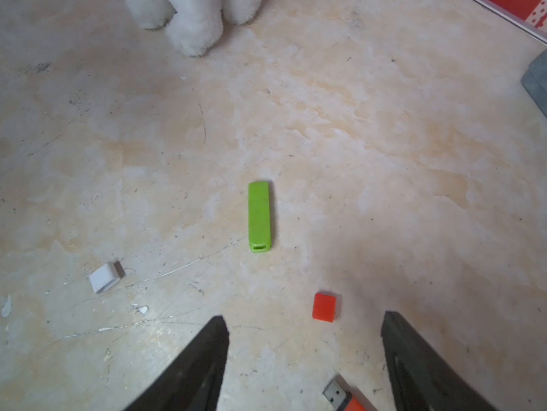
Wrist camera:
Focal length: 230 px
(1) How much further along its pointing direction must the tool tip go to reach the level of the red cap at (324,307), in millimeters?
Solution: 61
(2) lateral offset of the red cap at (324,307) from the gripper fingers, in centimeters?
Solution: right by 1.6
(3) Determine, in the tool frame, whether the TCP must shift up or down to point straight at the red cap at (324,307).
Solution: down
